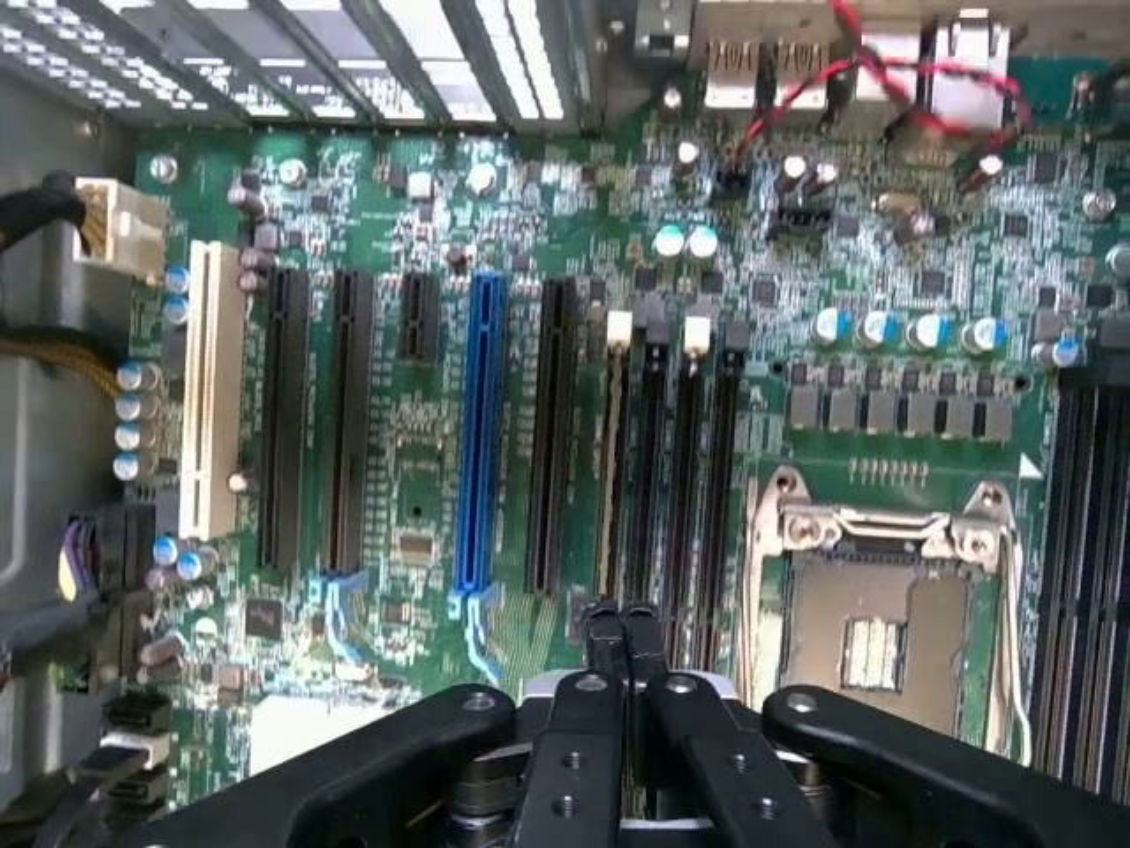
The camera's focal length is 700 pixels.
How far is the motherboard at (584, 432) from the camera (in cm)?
20.2
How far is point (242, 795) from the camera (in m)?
0.078
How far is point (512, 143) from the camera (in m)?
0.202
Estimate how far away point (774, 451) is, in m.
0.197
